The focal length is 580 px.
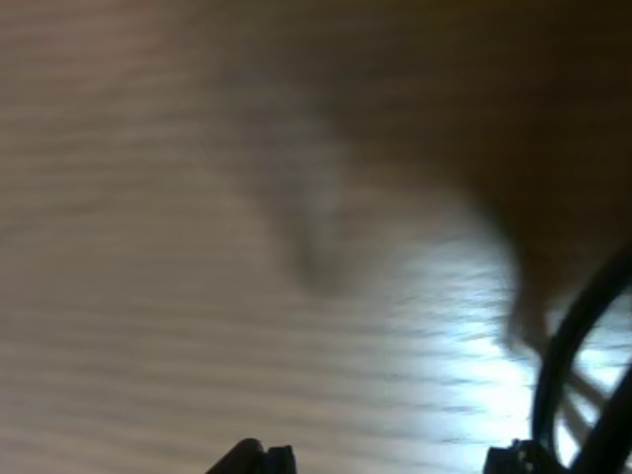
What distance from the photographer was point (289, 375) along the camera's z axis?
0.128m

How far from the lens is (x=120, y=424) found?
0.154 m

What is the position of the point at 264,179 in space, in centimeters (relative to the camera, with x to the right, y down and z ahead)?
(-0.9, -1.1, 11.2)

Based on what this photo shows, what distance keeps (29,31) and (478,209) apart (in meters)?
0.091

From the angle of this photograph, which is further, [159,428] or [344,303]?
[159,428]

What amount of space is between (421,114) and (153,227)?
2.41 inches

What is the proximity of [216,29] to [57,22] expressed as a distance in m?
0.032

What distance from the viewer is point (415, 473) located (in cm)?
12.7

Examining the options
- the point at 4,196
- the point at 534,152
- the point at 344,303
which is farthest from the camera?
the point at 4,196

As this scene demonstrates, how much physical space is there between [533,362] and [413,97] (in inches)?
2.16

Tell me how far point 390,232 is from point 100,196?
62mm

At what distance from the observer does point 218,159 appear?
11.4cm

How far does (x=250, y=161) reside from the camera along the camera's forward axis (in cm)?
11.2

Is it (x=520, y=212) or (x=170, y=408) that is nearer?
(x=520, y=212)

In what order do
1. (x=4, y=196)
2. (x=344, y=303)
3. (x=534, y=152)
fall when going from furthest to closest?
(x=4, y=196), (x=344, y=303), (x=534, y=152)

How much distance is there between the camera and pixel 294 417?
13.2cm

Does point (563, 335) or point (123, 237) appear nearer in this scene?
point (563, 335)

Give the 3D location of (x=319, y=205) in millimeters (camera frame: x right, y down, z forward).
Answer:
(1, -6, 110)

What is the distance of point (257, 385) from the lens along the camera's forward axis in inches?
5.22

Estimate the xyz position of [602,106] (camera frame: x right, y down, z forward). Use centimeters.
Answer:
(4.5, -2.1, 8.7)

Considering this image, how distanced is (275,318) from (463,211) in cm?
4.7

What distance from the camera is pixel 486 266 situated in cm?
10.3

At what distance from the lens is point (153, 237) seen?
0.127 m
